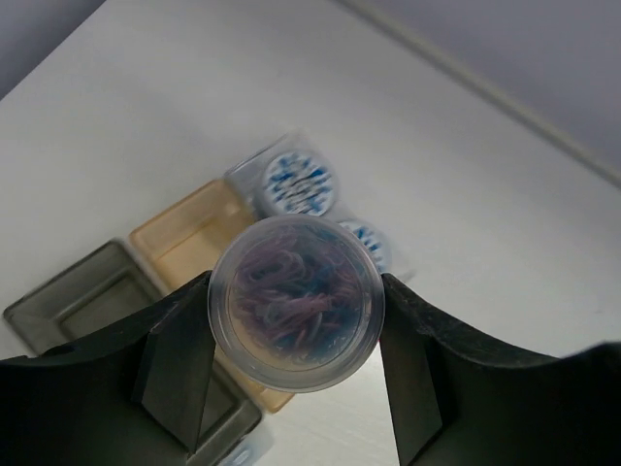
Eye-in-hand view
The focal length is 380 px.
The point at (364,158) is further than the point at (114,336) by how much (inches)?
Answer:
12.9 inches.
How far is the point at (552,68) from where the picture was taken (inches)?
Answer:
18.4 inches.
How far off is the point at (506,124) from whoever took this picture (inches)?
Answer:
19.4 inches.
